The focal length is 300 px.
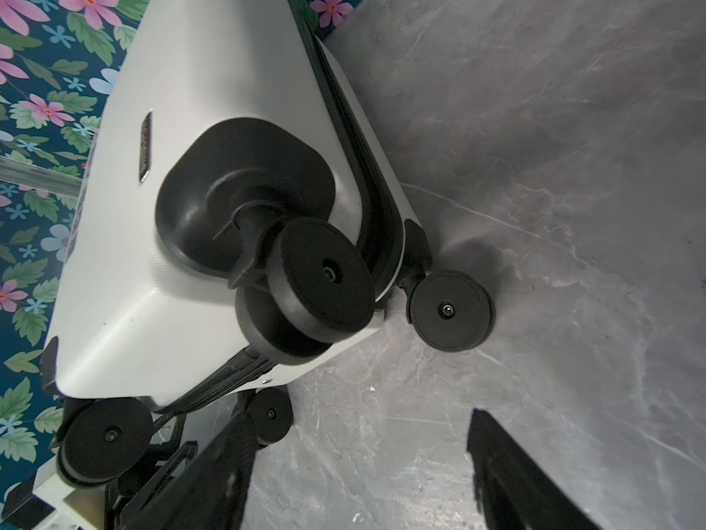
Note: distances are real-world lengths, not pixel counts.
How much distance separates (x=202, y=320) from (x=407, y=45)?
0.354 meters

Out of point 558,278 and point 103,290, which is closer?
point 103,290

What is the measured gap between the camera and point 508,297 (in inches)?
9.18

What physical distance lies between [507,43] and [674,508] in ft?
1.095

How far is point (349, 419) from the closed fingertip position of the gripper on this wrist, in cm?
24.5

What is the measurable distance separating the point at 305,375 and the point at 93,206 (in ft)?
0.874

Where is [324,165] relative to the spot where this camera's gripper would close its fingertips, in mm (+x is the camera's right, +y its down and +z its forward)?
(-17, -101, 74)

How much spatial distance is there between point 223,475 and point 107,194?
0.820ft

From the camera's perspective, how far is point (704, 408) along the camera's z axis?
161mm

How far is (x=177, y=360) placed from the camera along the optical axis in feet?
0.706

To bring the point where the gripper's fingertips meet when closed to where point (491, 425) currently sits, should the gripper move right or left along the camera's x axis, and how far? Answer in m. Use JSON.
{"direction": "right", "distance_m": 0.038}

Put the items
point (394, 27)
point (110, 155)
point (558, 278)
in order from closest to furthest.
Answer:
1. point (558, 278)
2. point (110, 155)
3. point (394, 27)

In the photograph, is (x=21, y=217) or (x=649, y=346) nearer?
(x=649, y=346)

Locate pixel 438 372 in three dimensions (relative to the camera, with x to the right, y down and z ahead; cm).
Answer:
(7.6, 8.8, 26.2)

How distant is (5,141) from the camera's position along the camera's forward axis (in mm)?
622

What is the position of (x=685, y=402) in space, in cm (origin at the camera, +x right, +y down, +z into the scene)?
(18.8, 7.3, 16.5)

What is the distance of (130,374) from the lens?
8.32 inches

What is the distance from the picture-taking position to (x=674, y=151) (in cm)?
18.1

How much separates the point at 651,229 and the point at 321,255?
21.0cm

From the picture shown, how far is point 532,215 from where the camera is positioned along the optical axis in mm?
230

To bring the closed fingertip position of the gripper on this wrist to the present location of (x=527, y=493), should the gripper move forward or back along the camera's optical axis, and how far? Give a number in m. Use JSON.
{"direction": "back", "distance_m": 0.033}

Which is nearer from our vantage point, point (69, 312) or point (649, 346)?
point (649, 346)

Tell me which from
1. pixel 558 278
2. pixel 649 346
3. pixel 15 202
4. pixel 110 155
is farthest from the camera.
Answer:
pixel 15 202

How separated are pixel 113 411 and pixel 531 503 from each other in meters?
0.313

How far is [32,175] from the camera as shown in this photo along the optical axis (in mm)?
699

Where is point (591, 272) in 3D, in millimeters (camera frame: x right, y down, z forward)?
(164, 5, 201)

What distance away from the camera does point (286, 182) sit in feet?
0.493
